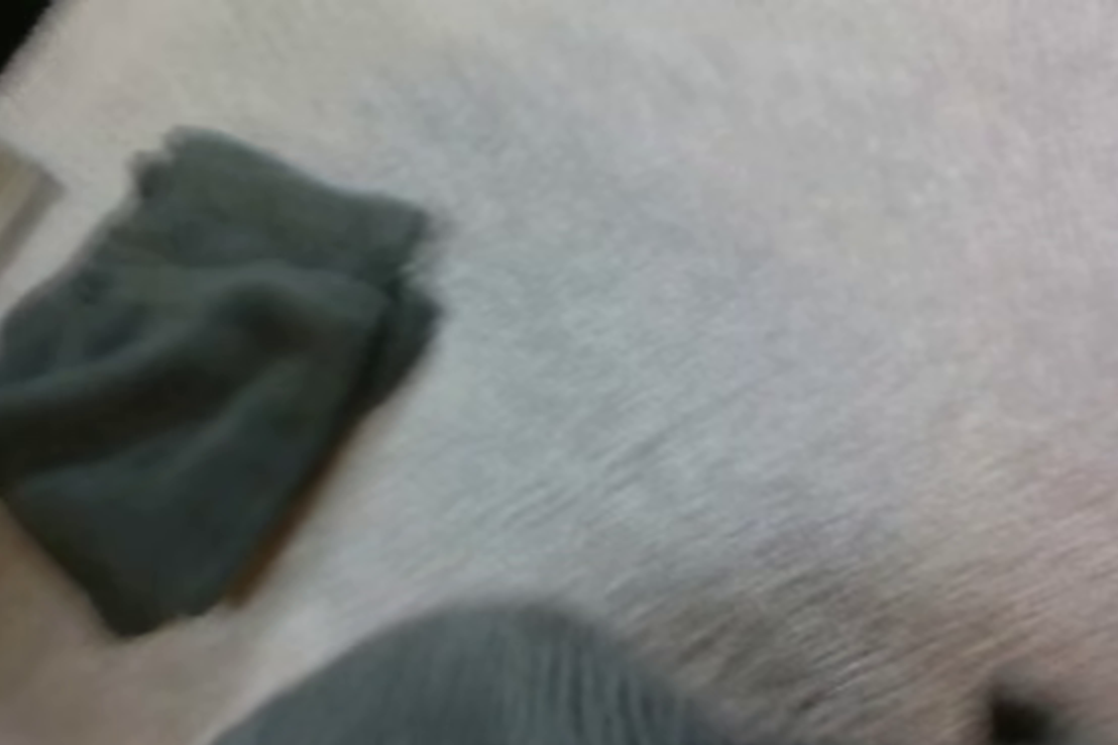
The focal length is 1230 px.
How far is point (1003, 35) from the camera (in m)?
0.319
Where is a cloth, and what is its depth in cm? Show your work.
Pixel: (156, 408)
Opposite edges: (35, 537), (351, 194)
Size in the image = sqrt((351 - 35)^2 + (537 - 194)^2) = 466 px
True size: about 15.7 cm
Distance from the camera = focal length * true size / size in the image = 1230 * 15.7 / 466 = 41.4 cm
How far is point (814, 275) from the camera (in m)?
0.331
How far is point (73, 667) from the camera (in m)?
0.419
